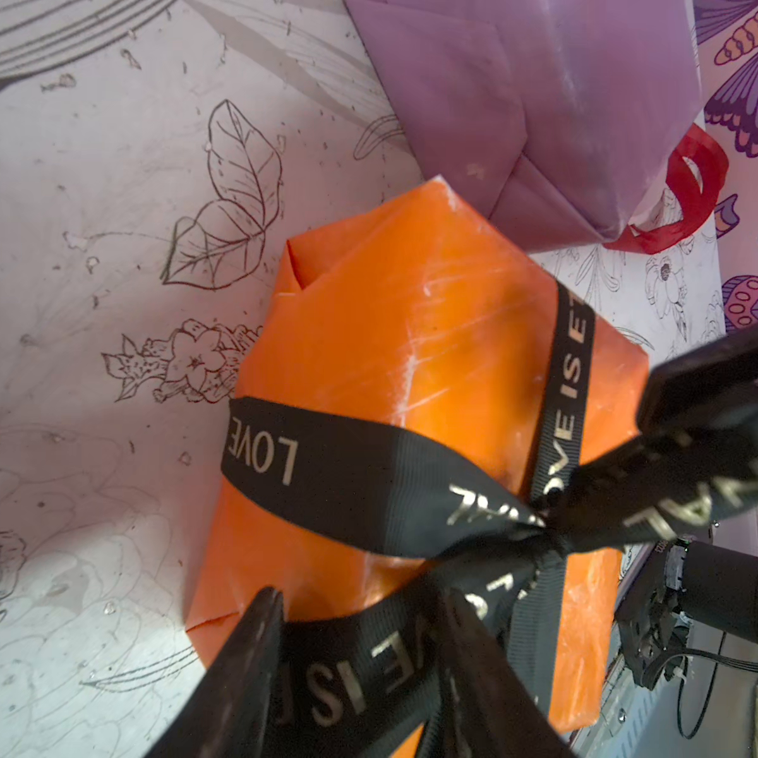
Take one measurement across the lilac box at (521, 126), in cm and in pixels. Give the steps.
True size ≈ 13.7 cm
Opposite edges: (402, 126), (690, 126)
Size in pixels = 690 − 402 = 288 px
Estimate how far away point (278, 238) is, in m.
0.164
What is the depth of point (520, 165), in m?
0.171
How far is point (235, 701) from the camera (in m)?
0.063
